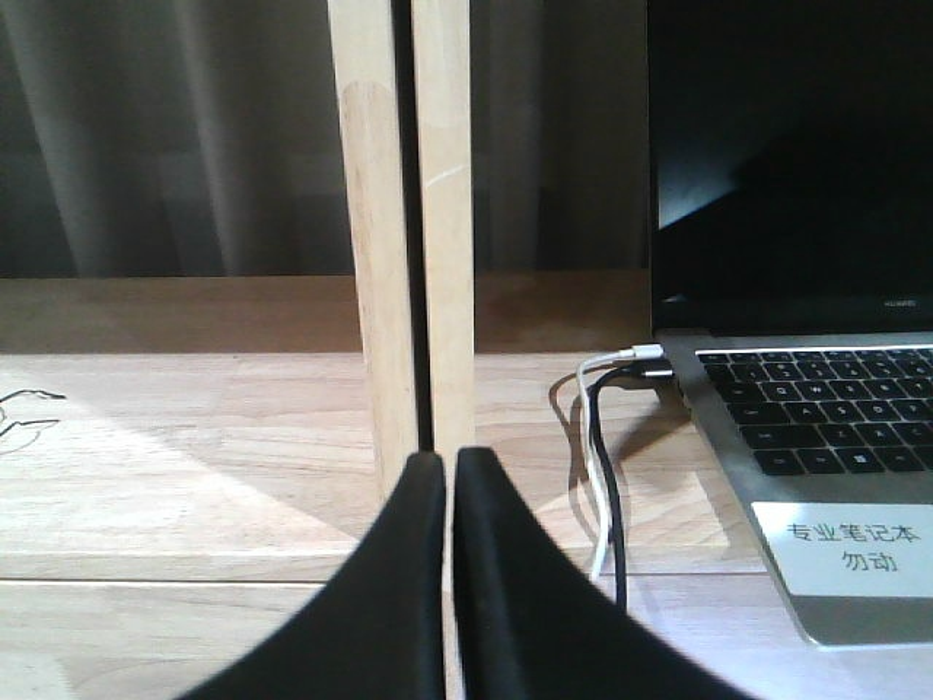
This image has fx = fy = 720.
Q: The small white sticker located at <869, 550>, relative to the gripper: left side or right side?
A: Right
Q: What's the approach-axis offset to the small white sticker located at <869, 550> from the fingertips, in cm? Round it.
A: 14 centimeters
